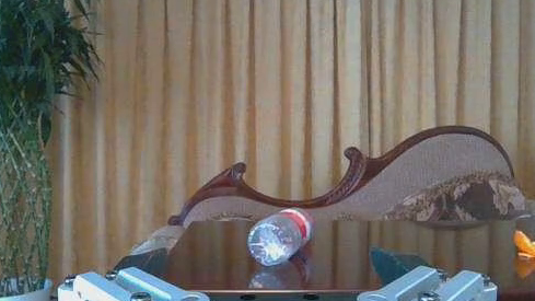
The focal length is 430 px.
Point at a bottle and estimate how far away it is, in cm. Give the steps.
Location: (279, 234)
Endpoints: (270, 216), (291, 257)
Apparent size = √((291 - 270)² + (257 - 216)²) = 46 px
Physical size ≈ 6.3 cm
Depth = focal length · physical size / apparent size = 430 · 6.3 / 46 = 58.9 cm
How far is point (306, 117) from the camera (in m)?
2.638
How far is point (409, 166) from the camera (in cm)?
207.8
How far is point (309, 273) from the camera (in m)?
0.551
